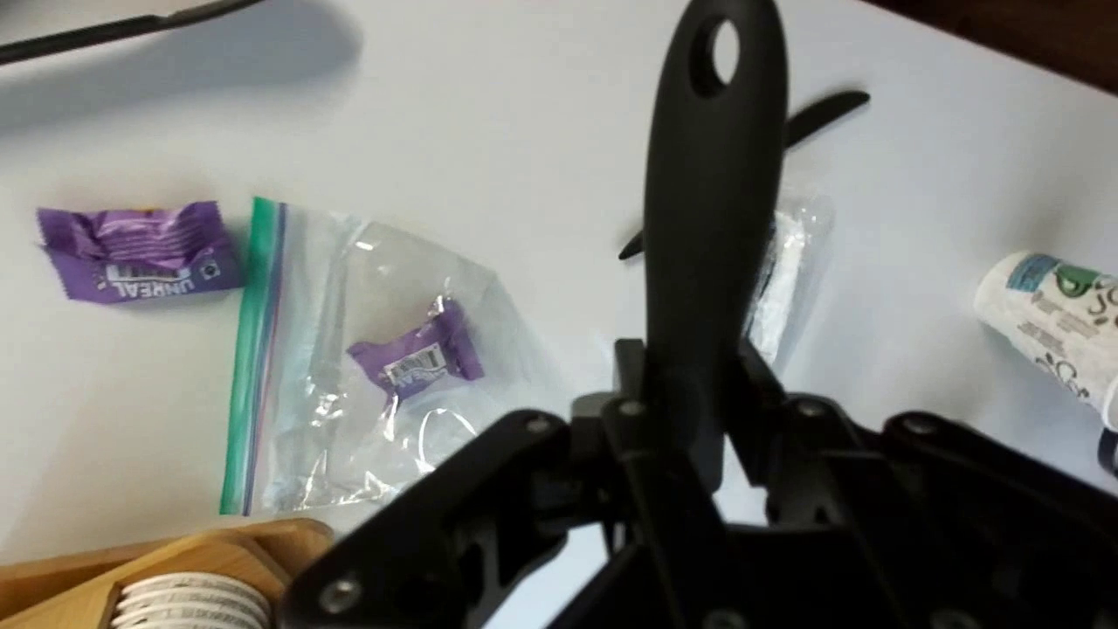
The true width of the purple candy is 1.6 inches.
